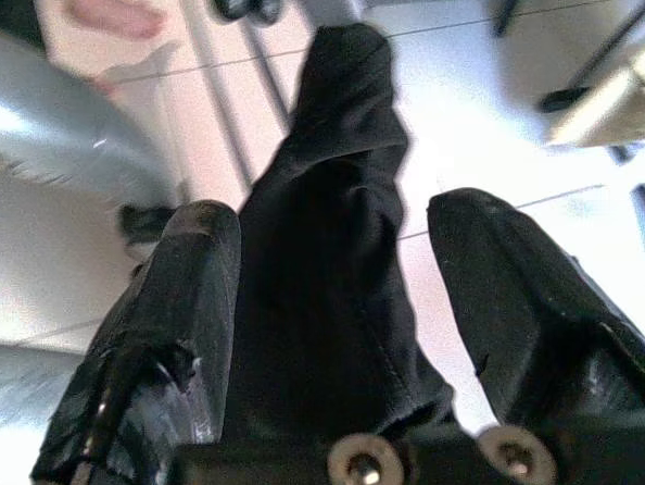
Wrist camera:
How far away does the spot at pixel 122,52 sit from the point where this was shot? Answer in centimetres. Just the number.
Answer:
94.9
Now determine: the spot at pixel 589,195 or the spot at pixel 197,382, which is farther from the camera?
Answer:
spot at pixel 589,195
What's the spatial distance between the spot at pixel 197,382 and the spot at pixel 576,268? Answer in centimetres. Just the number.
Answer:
5.9
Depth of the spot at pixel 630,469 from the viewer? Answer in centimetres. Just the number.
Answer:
5.2
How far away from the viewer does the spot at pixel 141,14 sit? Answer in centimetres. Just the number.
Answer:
83.8
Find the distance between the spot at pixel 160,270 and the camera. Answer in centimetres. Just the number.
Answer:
6.7
